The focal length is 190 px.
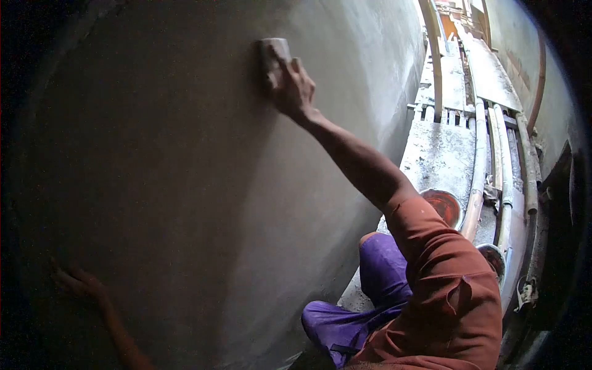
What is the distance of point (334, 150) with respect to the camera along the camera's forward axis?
0.38 m

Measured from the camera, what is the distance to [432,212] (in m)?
0.23

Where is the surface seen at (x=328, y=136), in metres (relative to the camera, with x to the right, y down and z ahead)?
(0.068, -0.111, 0.368)

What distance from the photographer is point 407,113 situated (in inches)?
49.94

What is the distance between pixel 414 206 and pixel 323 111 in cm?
52.5

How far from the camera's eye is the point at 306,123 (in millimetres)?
377

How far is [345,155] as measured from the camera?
0.37 metres

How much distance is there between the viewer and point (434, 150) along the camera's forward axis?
0.85m

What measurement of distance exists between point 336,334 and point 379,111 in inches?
38.27

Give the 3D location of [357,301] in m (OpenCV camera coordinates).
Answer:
(0.291, 0.508, 0.731)

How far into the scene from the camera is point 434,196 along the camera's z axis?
25.28 inches

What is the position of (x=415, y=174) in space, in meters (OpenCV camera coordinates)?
(0.645, -0.087, 0.862)

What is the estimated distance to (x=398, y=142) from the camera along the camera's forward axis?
124.0 centimetres

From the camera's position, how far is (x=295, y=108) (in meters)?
0.37

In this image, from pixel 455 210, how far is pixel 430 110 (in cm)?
82.1

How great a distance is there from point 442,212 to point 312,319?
713mm

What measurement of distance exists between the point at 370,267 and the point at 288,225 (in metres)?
0.31
